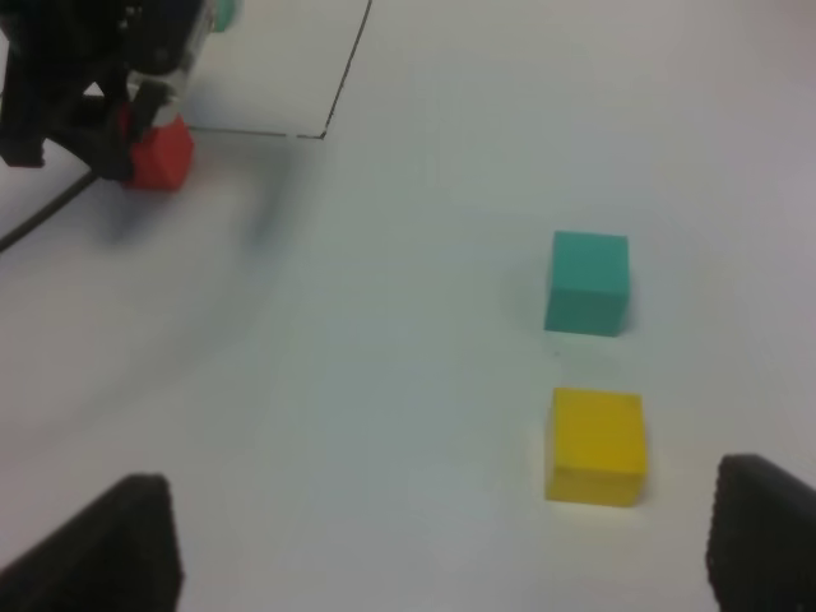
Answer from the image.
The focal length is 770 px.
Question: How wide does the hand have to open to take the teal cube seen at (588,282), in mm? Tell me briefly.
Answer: The teal cube seen at (588,282) is roughly 40 mm across.

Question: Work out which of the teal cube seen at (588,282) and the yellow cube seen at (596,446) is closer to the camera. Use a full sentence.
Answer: Comparing the teal cube seen at (588,282) with the yellow cube seen at (596,446), the nearer to the camera is the yellow cube.

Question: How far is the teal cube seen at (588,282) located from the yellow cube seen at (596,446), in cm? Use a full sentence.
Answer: The direct distance between the teal cube seen at (588,282) and the yellow cube seen at (596,446) works out to 9.5 cm.

